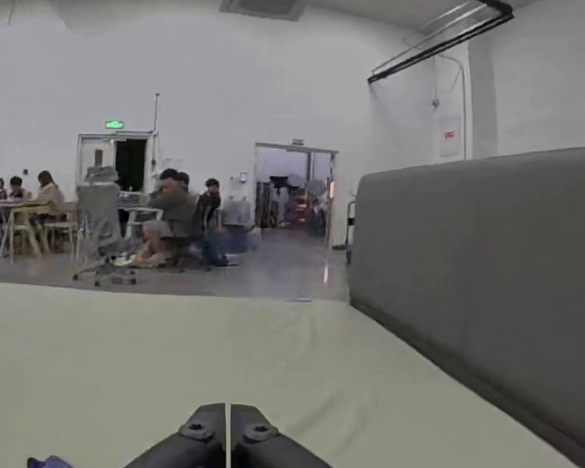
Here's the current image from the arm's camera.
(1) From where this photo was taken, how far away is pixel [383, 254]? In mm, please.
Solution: 1226
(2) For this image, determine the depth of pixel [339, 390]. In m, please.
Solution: 0.718
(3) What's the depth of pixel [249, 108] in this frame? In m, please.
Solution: 7.050
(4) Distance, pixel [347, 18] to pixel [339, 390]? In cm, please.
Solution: 852.1
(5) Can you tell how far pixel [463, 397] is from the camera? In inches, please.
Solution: 27.3
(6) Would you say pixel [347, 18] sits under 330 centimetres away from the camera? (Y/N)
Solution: N
